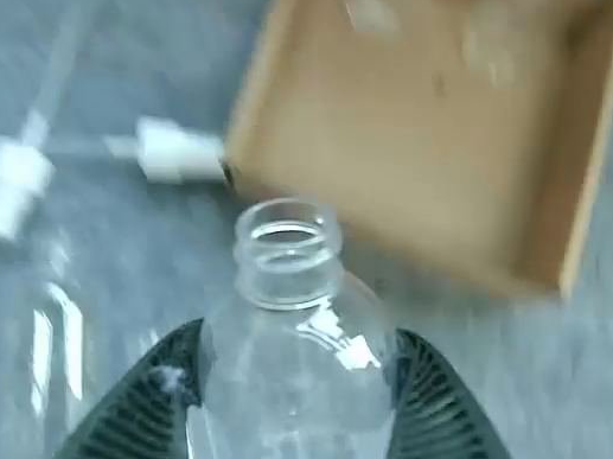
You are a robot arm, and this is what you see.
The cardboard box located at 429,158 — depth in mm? 276 mm
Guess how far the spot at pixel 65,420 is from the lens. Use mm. 236 mm
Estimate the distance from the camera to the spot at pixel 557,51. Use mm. 293 mm
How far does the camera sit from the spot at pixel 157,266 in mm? 256 mm
